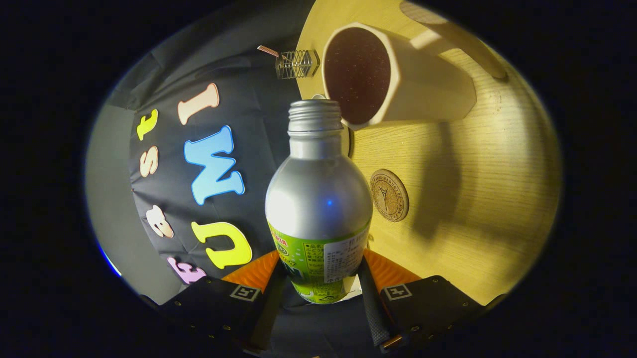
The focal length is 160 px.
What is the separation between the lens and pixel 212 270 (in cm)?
63.0

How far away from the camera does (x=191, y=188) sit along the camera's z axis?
57.0 cm

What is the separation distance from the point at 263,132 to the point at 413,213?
622mm

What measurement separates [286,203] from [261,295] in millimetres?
65

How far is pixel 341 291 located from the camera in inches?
4.63

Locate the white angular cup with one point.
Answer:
(398, 79)

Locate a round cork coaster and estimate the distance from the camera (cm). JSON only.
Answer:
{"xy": [389, 195], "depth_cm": 23.8}

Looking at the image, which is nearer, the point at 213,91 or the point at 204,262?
the point at 213,91

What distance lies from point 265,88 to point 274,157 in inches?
14.88

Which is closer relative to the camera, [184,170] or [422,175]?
[422,175]

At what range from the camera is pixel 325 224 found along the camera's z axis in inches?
2.98

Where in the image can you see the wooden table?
[473,209]

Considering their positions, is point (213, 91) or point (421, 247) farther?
point (213, 91)

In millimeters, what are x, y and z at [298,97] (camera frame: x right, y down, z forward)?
(-110, -434, 601)

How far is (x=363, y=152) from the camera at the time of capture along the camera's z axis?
274 mm

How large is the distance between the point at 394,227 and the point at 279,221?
0.23m

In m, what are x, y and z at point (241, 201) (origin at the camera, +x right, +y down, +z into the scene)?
(-0.347, 0.077, 0.621)

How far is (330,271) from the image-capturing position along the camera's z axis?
0.309 ft

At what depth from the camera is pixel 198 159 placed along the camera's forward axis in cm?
56.3

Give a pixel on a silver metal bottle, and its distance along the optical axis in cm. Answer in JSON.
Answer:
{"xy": [318, 199], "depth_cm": 7.5}

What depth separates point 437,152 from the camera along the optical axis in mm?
138
